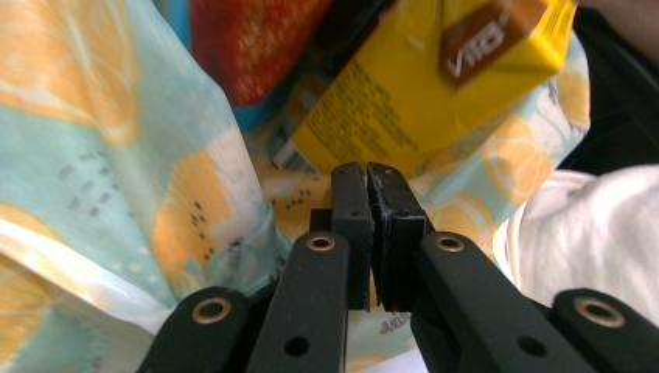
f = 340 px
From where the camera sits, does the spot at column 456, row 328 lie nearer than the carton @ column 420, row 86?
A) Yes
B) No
A

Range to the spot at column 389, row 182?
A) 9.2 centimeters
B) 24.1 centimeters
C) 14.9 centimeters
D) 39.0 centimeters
A

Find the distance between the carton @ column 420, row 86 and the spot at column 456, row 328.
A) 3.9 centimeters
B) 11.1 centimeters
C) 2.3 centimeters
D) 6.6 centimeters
D

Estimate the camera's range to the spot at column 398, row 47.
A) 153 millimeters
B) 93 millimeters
B

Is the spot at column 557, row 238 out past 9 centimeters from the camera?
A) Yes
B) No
A

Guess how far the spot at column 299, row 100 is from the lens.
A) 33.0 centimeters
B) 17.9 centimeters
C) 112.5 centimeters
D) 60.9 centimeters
B

